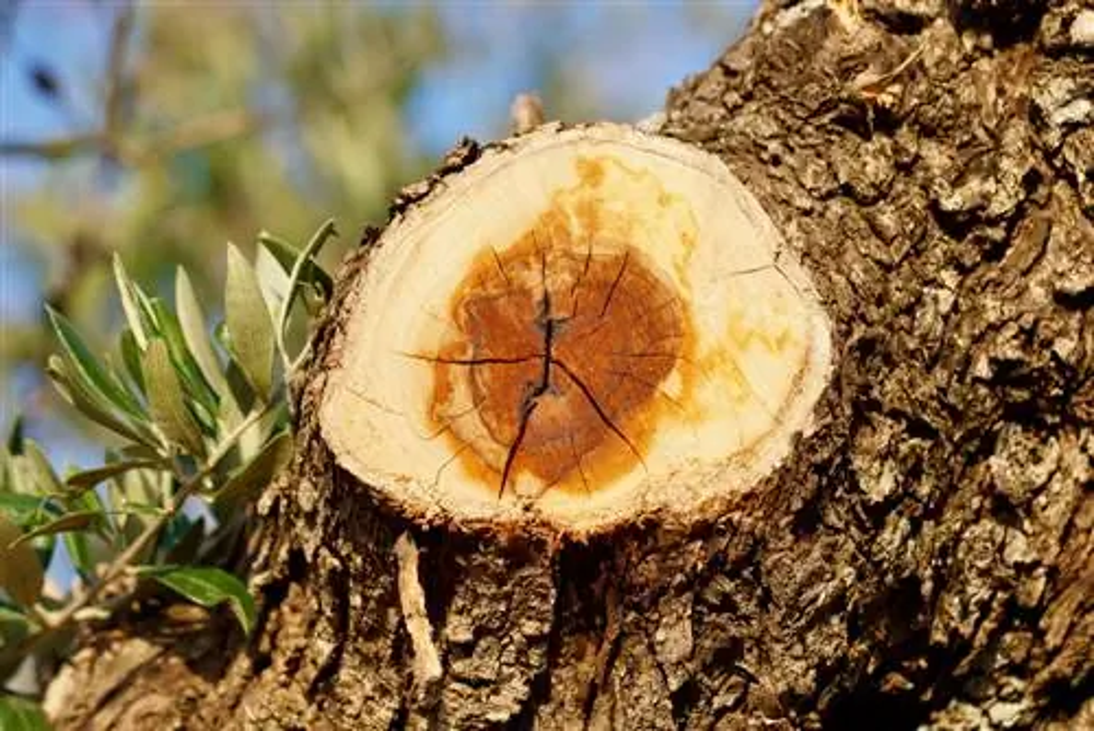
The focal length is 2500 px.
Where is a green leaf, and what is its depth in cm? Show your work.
Pixel: (248, 322)
Endpoints: (233, 246), (265, 399)
Size in pixels = √((265 − 233)² + (399 − 246)²) = 156 px
Real size ≈ 5.0 cm
Distance = focal length × real size / size in pixels = 2500 × 5.0 / 156 = 80.1 cm
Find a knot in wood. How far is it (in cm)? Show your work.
Pixel: (578, 340)
Endpoints: (324, 397), (815, 296)
Size in pixels = √((815 − 324)² + (397 − 296)²) = 501 px
Real size ≈ 14.6 cm
Distance = focal length × real size / size in pixels = 2500 × 14.6 / 501 = 72.9 cm
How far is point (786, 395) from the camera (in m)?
0.721
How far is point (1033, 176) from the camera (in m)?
0.783
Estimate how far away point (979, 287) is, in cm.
77.6
